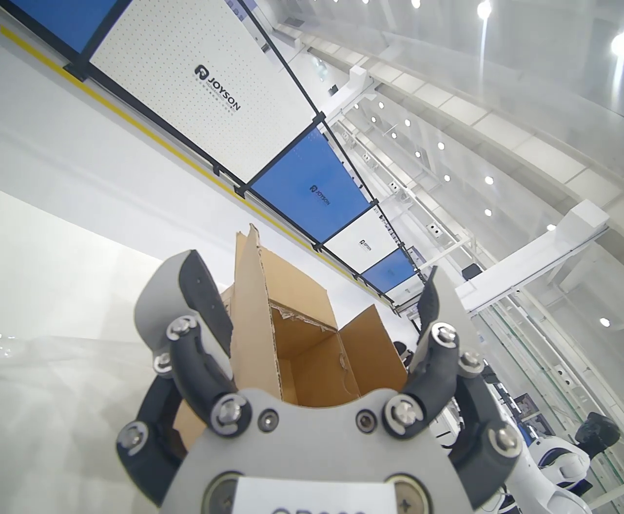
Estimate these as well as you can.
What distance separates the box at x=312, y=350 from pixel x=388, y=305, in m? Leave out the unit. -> 5.14
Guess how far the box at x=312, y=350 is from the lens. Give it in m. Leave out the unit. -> 0.56
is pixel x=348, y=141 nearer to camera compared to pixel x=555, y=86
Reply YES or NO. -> NO
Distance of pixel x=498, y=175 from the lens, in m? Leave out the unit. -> 6.81
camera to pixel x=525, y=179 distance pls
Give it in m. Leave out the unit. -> 6.29
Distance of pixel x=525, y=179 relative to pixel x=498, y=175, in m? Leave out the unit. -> 0.72
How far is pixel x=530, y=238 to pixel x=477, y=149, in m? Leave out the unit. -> 3.15
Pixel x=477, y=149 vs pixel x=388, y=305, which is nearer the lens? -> pixel x=388, y=305
